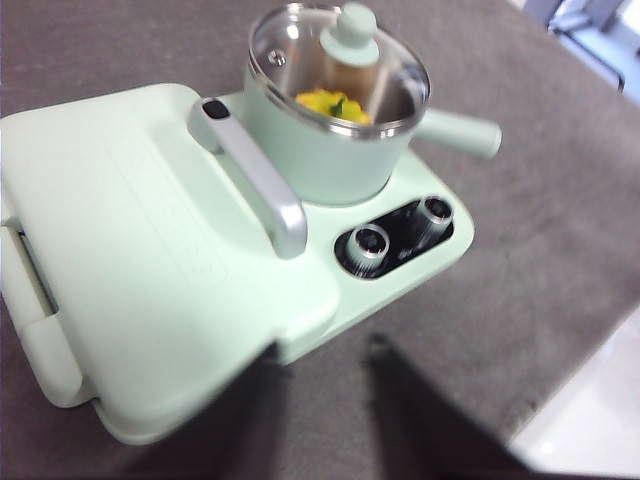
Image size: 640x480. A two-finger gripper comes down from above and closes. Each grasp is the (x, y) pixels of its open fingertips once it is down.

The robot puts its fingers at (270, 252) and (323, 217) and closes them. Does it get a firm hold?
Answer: No

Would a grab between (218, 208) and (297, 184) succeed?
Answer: Yes

